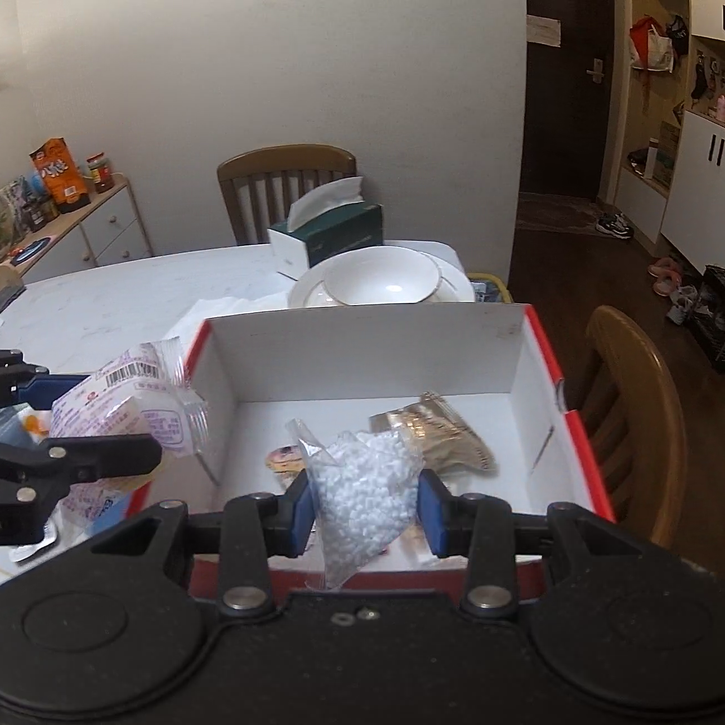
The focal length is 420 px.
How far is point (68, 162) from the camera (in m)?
0.865
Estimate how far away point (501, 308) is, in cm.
32.2
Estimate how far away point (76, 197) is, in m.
0.957
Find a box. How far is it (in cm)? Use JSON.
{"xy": [345, 227], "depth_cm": 53.2}
